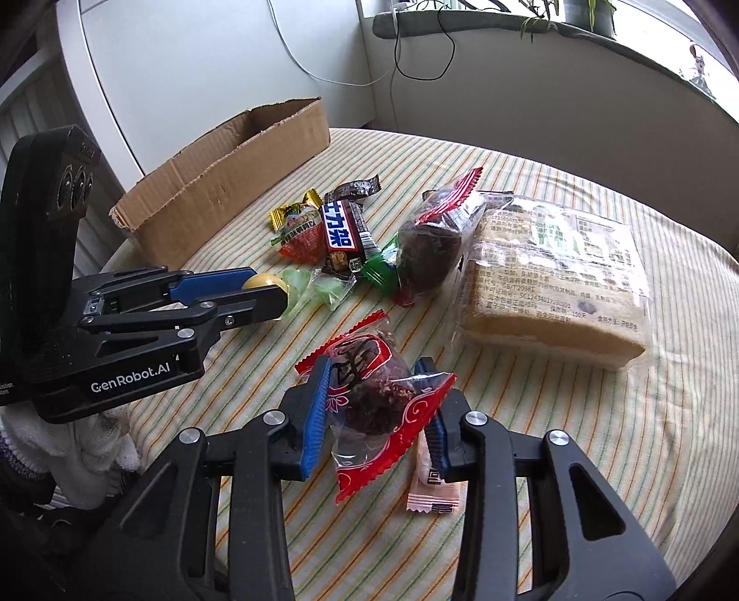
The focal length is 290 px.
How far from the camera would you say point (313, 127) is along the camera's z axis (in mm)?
278

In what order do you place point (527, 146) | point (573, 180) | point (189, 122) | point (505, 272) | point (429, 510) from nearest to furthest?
point (429, 510) < point (505, 272) < point (573, 180) < point (189, 122) < point (527, 146)

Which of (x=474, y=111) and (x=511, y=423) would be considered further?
(x=474, y=111)

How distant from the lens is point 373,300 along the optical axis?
0.550 feet

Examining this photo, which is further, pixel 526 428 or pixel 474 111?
pixel 474 111

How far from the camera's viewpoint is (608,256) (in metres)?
0.111

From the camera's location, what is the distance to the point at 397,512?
95 mm

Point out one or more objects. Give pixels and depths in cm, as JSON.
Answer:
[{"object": "red-edged dark snack packet", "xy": [374, 393], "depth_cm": 9.3}]

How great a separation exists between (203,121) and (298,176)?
0.258 m

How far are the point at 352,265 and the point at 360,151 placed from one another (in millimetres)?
181

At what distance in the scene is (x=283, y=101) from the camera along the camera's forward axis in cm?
45.4

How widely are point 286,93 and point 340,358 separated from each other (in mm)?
564

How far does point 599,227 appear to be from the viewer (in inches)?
4.75

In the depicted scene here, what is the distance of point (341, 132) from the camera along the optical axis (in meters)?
0.340

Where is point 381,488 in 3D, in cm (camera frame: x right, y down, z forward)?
(0.5, 8.6, 10.3)

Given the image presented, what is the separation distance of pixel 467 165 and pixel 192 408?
0.987ft

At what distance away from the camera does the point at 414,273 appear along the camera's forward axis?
0.507 feet

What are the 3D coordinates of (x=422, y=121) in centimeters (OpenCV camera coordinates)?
(13.2, -44.0, 63.2)
